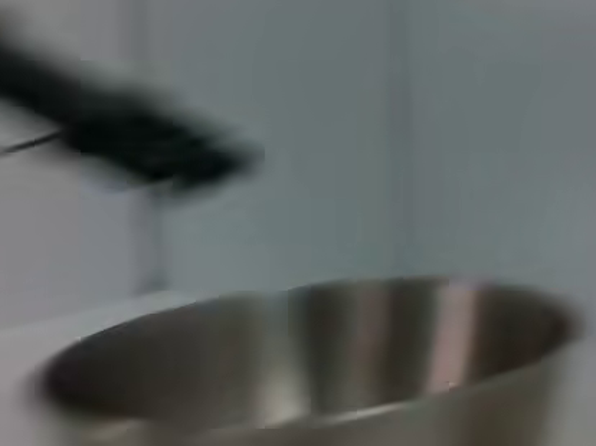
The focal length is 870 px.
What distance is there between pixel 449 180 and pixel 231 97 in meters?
0.29

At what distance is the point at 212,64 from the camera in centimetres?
91.4

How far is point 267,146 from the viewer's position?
2.868 ft

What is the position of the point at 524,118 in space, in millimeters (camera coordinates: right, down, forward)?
(170, -79, 645)

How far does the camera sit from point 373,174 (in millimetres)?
773

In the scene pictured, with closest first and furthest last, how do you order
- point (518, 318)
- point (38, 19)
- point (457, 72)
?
point (518, 318) → point (457, 72) → point (38, 19)

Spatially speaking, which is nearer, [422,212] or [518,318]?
[518,318]

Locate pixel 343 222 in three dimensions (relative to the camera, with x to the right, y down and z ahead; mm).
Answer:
(42, -1, 814)

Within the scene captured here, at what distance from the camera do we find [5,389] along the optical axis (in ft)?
2.19

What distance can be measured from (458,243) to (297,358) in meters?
0.28

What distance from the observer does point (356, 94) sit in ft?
2.53

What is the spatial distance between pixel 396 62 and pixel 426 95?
0.04 m

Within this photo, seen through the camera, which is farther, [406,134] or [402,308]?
[406,134]

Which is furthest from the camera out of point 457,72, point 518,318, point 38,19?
point 38,19

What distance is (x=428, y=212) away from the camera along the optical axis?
732 mm

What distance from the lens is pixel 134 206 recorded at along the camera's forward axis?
0.98m

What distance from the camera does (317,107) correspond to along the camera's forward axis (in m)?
0.81

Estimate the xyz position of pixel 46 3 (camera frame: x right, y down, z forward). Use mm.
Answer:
(-247, -218, 895)

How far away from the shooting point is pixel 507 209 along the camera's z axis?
2.204 ft

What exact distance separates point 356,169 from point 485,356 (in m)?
0.38

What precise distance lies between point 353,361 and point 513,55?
0.30 metres

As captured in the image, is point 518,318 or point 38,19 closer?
point 518,318

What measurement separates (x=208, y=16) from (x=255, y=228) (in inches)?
8.75
